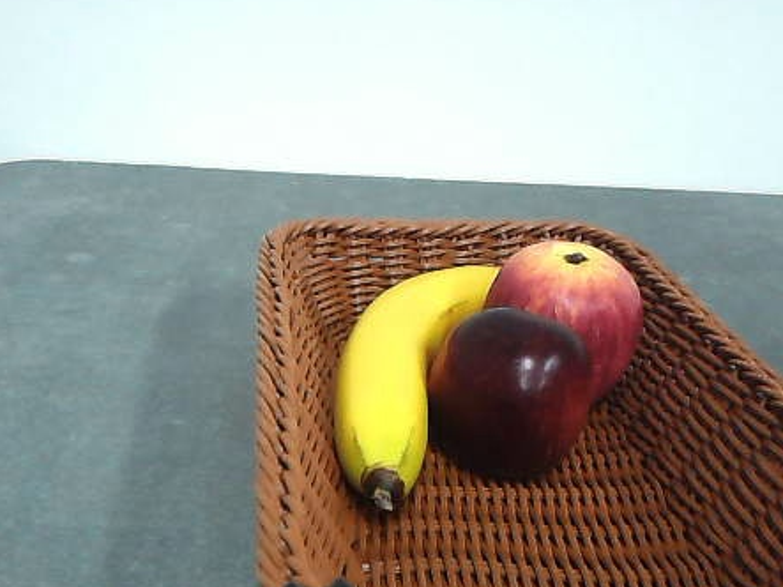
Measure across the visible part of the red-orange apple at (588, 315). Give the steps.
Physical span ~ 6.6 cm
Opposite edges: (517, 253), (631, 353)
Apparent span = sqrt((631 - 517)**2 + (353 - 253)**2) = 152 px
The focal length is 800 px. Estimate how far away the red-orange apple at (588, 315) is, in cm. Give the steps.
Distance = focal length * physical span / apparent span = 800 * 6.6 / 152 = 34.7 cm
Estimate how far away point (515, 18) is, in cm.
63.7
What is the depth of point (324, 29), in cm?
64.0
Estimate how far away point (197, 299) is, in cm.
48.3
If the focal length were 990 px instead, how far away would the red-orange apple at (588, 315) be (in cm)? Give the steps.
Distance = focal length * physical span / apparent span = 990 * 6.6 / 152 = 43.0 cm
